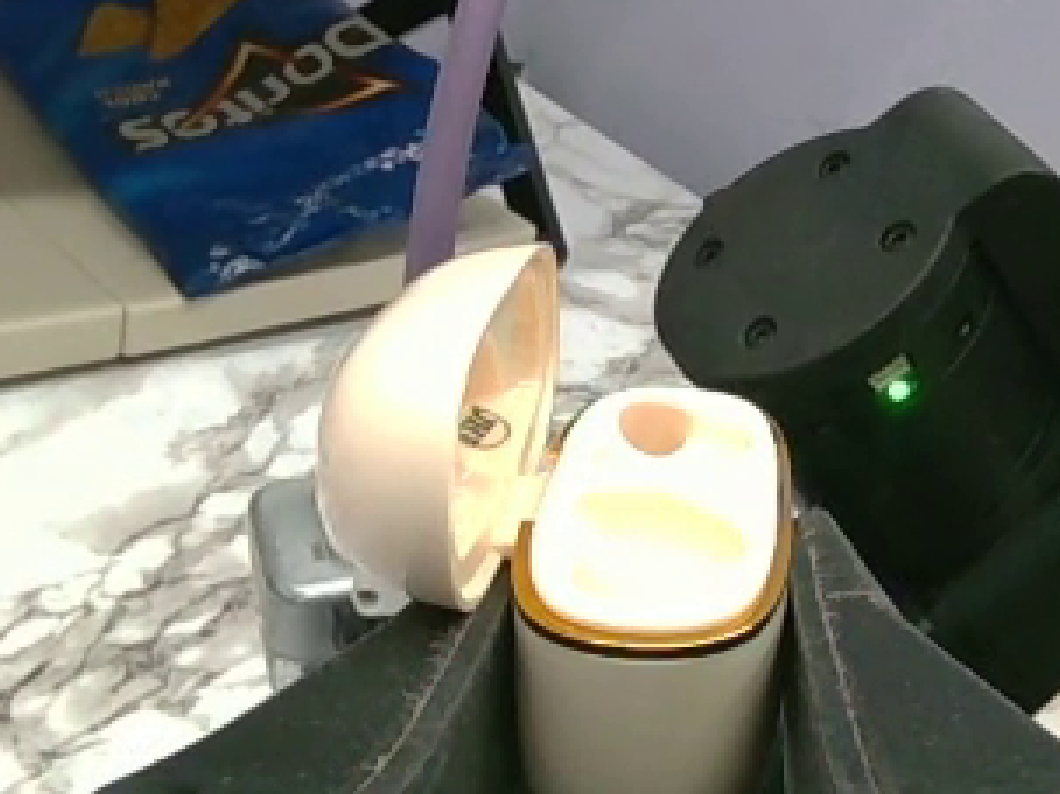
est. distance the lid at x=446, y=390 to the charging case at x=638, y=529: 2.0 centimeters
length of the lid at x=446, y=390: 3.2 centimeters
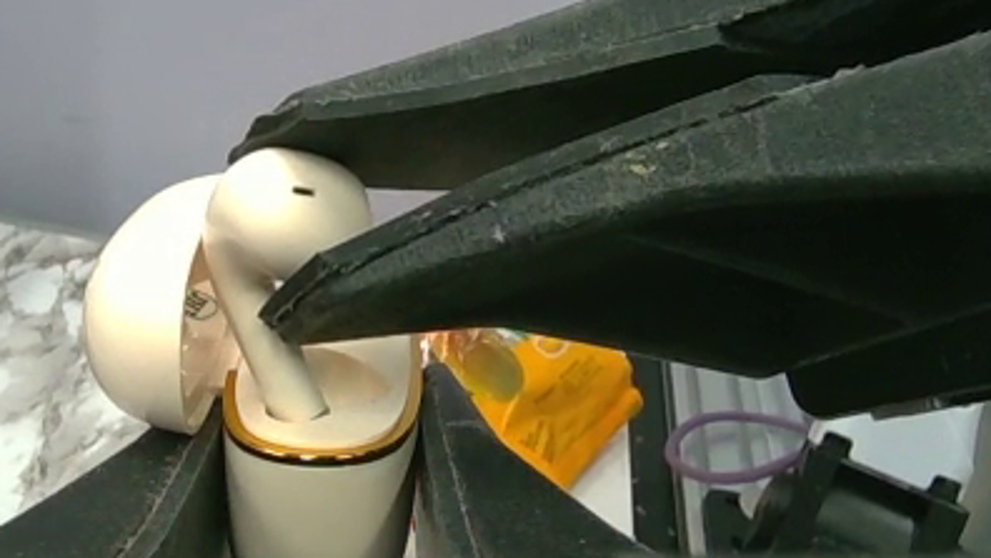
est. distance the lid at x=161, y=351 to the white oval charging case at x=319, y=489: 2.2 centimeters
